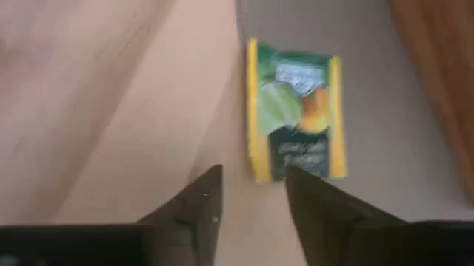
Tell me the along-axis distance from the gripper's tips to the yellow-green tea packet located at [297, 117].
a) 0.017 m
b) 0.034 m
b
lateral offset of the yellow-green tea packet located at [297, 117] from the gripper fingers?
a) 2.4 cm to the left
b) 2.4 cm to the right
b
